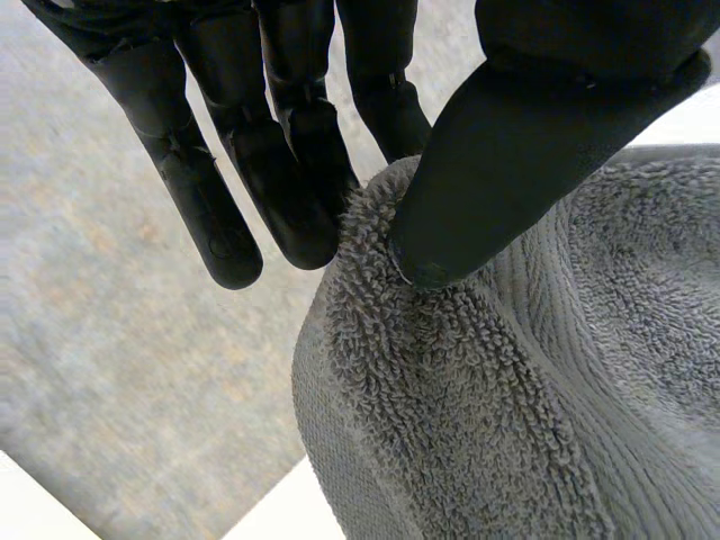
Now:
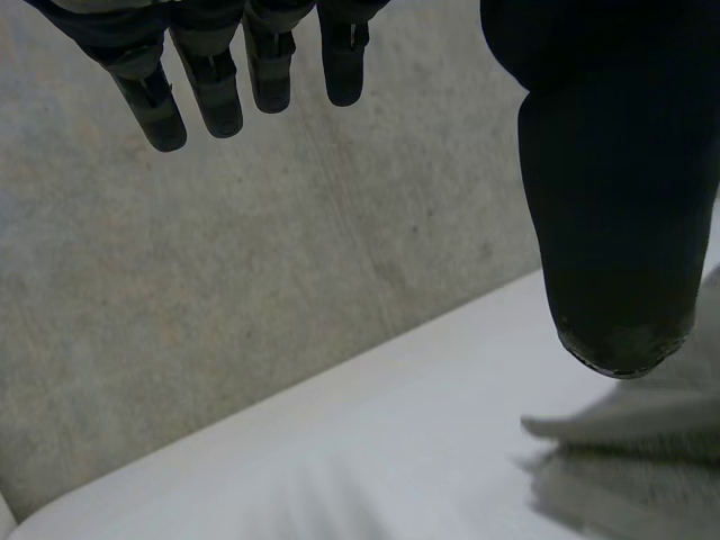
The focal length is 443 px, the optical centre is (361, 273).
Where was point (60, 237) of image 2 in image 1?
[111, 340]
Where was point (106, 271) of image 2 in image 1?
[162, 356]
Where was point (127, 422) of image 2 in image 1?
[229, 481]
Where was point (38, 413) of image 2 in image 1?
[150, 500]
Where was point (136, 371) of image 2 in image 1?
[221, 435]
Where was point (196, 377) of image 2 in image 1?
[275, 421]
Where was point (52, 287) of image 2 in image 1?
[121, 387]
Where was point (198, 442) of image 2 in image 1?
[299, 479]
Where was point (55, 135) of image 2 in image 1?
[72, 249]
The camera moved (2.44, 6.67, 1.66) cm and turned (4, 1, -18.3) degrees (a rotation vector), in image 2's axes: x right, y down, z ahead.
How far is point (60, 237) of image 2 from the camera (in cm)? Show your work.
Match in image 1: (111, 340)
Lens distortion: small
Without the rotation = (111, 340) rotated by (-4, -1, 18.3) degrees = (86, 287)
Parallax in y = 287 - 237 = 50 px
Pixels from centre = 287 - 273 = 14 px
Depth = (focal length * move down - pixels from centre * move ahead) / parallax = (443 * 6.67 - 14 * 1.66) / 50 = (2954.81 - 23.24) / 50 = 2931.57 / 50 = 58.6 cm
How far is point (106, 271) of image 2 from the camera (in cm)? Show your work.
Match in image 1: (162, 356)
Lens distortion: small
Without the rotation = (162, 356) rotated by (-4, -1, 18.3) degrees = (129, 319)
Parallax in y = 319 - 271 = 48 px
Pixels from centre = 319 - 273 = 46 px
Depth = (focal length * move down - pixels from centre * move ahead) / parallax = (443 * 6.67 - 46 * 1.66) / 48 = (2954.81 - 76.36) / 48 = 2878.45 / 48 = 60.0 cm
